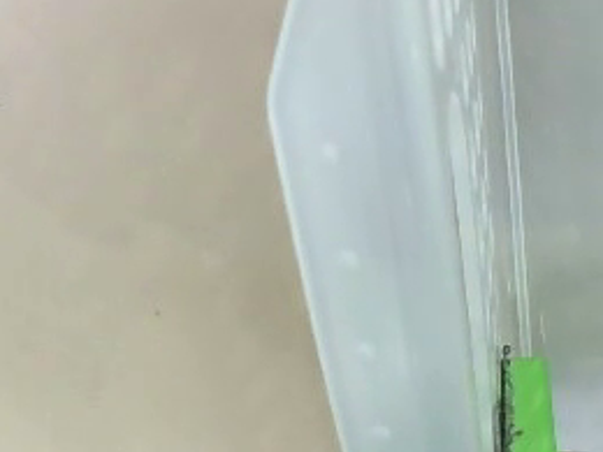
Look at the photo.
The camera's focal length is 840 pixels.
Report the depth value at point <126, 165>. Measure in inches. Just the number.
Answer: 6.8
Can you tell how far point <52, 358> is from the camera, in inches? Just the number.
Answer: 7.8
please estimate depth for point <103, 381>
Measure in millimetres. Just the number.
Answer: 200
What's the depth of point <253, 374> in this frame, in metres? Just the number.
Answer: 0.193
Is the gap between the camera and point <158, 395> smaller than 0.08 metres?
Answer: No
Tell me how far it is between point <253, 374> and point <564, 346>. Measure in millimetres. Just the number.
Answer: 72
